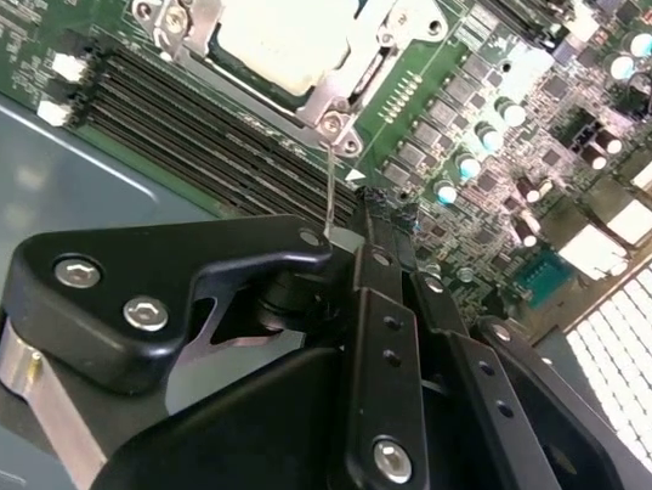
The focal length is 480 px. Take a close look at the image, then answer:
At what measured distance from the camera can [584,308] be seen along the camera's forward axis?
19.8 centimetres

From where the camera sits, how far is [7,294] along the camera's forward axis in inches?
2.85

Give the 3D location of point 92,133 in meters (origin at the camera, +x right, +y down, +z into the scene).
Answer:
(-0.099, -0.047, 0.208)

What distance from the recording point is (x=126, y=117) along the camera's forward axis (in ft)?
0.67

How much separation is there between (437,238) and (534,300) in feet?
0.18

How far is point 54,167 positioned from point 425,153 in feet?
0.51

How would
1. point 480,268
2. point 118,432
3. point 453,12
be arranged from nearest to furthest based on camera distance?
point 118,432 < point 453,12 < point 480,268

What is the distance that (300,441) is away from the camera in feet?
0.22

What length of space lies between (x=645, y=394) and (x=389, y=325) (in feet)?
0.39

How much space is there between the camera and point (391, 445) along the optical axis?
6.4 centimetres

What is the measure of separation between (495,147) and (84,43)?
0.523 feet

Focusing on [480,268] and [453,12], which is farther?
[480,268]

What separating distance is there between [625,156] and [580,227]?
0.133ft

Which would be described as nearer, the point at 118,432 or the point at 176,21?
the point at 118,432

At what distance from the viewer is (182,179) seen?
0.22 metres

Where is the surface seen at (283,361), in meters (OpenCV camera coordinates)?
(-0.007, 0.020, 0.082)

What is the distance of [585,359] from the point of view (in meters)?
0.18

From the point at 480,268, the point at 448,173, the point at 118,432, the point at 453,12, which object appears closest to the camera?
the point at 118,432

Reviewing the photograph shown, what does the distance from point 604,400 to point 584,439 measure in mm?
97

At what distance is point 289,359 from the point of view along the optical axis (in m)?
0.08

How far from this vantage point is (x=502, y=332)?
0.12 metres

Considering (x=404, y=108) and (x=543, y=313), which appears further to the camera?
(x=543, y=313)

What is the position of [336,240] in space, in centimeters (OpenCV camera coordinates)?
(0.3, -0.1, 12.8)
